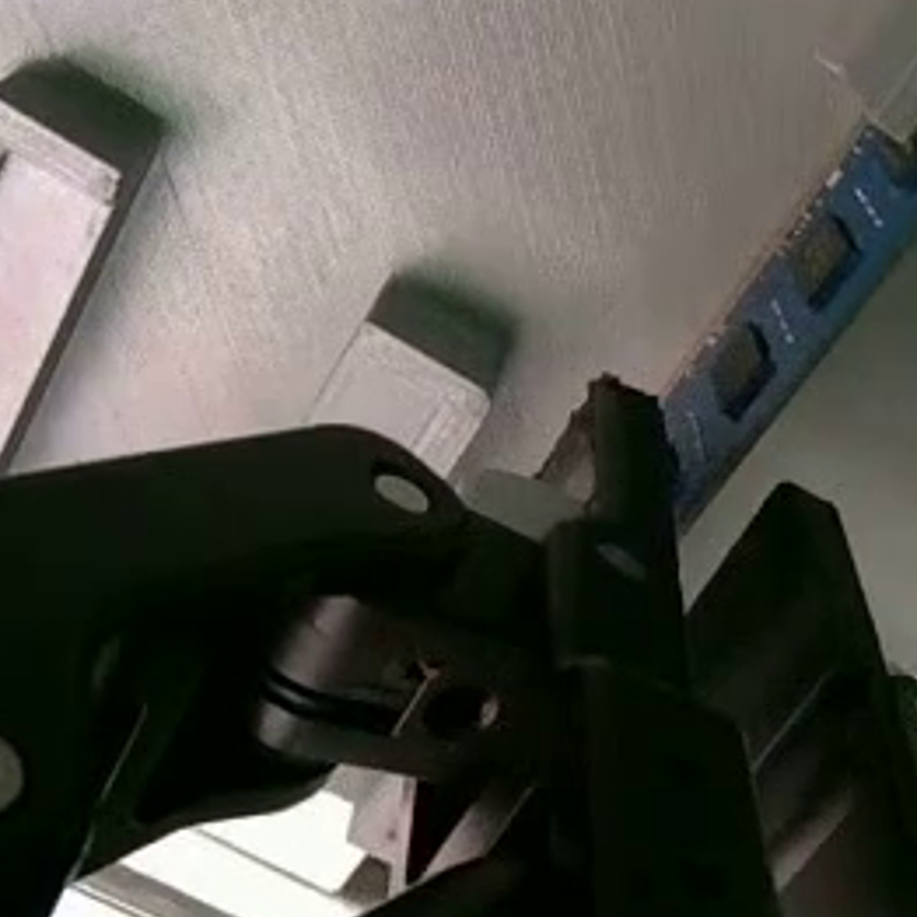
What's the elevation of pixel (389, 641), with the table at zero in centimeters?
7.4 centimetres
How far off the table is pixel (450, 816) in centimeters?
7.4 centimetres
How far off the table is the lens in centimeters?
16.3 centimetres
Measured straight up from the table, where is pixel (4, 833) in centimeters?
11.0 centimetres
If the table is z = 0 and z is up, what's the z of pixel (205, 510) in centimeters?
7.4 centimetres
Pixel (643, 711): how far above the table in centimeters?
8.3 centimetres
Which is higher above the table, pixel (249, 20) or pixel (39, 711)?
pixel (39, 711)
